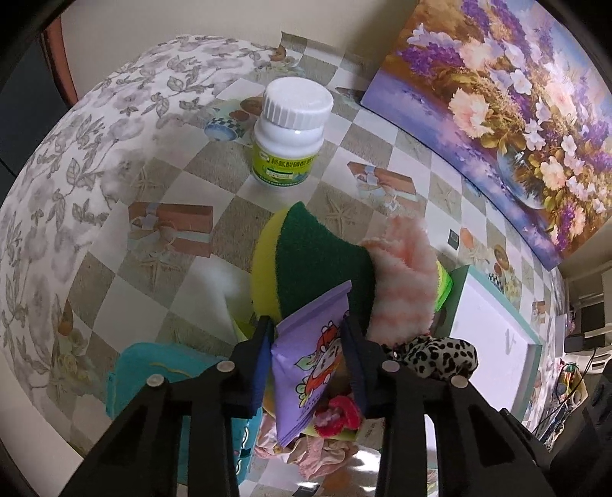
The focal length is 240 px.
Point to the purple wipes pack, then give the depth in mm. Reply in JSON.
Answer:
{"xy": [310, 363], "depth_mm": 111}

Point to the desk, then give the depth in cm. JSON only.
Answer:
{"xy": [180, 268], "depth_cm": 18.5}

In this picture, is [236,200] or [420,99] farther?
[420,99]

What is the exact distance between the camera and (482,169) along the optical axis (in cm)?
28.9

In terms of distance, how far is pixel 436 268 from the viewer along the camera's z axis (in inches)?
5.94

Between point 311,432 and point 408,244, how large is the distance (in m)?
0.16

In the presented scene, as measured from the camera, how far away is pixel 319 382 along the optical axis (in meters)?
0.12

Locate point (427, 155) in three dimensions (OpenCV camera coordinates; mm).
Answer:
(191, -167, 303)

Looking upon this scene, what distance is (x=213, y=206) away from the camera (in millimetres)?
206

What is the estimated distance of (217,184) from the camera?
0.21m

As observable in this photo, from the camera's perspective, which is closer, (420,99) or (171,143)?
(171,143)

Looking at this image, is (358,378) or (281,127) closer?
(358,378)

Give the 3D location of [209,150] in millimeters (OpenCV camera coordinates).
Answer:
(-105, -123, 221)

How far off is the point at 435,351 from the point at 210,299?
0.17 meters

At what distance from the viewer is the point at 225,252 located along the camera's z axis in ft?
0.65

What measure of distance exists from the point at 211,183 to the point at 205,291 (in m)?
0.11

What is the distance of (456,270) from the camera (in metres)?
0.24

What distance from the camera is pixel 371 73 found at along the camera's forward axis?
28.2 cm

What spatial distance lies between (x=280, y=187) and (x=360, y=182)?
0.306 ft
